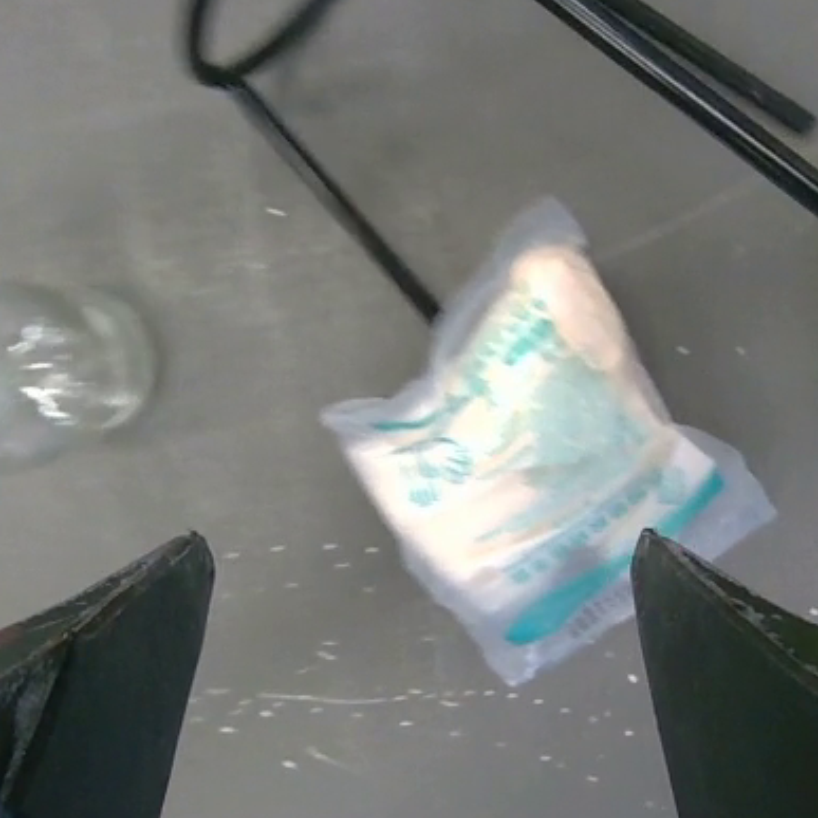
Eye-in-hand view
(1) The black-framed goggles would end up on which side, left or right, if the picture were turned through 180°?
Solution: right
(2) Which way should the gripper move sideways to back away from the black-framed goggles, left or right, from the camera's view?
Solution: right
